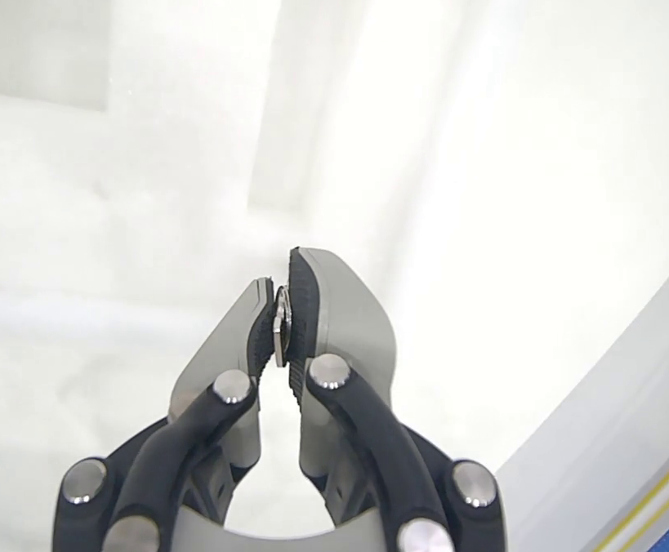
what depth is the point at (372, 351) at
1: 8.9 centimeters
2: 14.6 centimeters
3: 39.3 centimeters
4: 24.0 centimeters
1
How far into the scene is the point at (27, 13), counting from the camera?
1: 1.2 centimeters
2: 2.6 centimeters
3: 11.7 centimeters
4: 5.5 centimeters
3
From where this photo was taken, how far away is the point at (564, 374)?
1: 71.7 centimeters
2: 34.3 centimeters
2
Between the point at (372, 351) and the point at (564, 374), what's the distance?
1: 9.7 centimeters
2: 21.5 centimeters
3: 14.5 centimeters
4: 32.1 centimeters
4
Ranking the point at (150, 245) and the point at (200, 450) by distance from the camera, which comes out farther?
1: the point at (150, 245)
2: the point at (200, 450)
1
